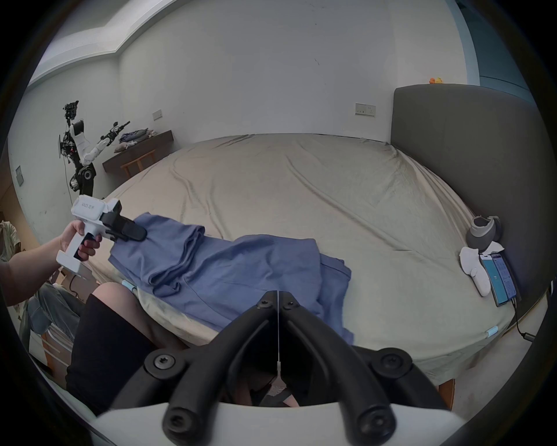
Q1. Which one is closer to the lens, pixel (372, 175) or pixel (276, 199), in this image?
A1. pixel (276, 199)

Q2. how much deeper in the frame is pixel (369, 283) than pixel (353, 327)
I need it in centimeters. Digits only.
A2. 4.8

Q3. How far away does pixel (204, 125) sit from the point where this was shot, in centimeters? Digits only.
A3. 137.0

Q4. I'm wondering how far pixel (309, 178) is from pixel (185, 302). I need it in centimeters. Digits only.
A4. 49.6

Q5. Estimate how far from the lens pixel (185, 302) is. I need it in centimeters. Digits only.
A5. 21.3

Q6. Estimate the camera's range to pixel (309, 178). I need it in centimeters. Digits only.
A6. 54.1

